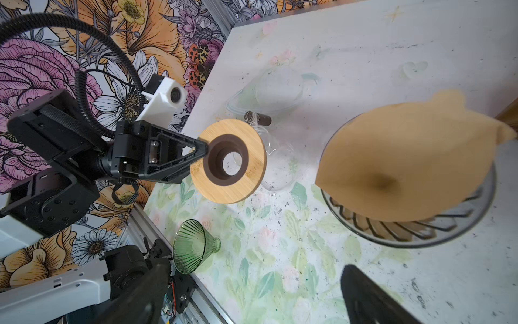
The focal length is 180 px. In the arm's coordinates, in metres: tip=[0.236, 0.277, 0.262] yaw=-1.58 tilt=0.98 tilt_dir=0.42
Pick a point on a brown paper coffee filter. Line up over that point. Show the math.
Brown paper coffee filter: pixel (407, 160)
Spot straight below the gripper: (334, 257)
Gap right in the picture ≈ 0.098 m
Gap up in the picture ≈ 0.082 m
Picture right, in the arm's axes = (cos(yaw), sin(yaw)) = (cos(-1.58), sin(-1.58)) = (-0.009, -1.000)
Picture up, in the arm's axes = (-sin(yaw), cos(yaw)) = (1.000, -0.009)
Move = gap right * picture right + gap up * picture up = 0.098 * (-0.009, -1.000) + 0.082 * (1.000, -0.009) = (0.081, -0.099) m
New position = tip + move = (0.236, 0.277) + (0.081, -0.099) = (0.317, 0.178) m
Length of the move = sqrt(0.081^2 + (-0.099)^2) = 0.128 m
Already lined up (within 0.02 m)? 0.128 >= 0.02, so no
